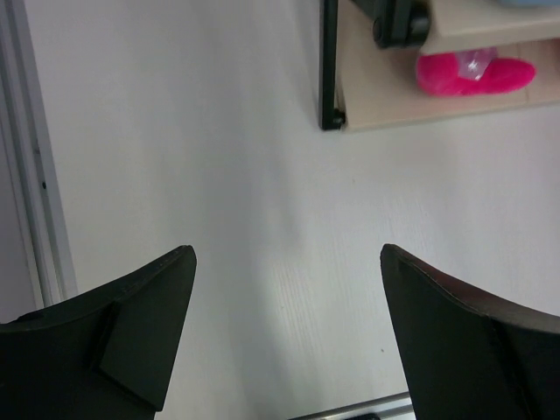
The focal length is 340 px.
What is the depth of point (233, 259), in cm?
41.1
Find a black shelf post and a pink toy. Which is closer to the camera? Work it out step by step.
Black shelf post: at (331, 117), depth ≈ 40.0 cm
Pink toy: at (506, 74), depth ≈ 34.6 cm
Depths: 34.6 < 40.0
Closer: pink toy
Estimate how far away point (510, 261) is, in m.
0.437
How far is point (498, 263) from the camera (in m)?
0.435
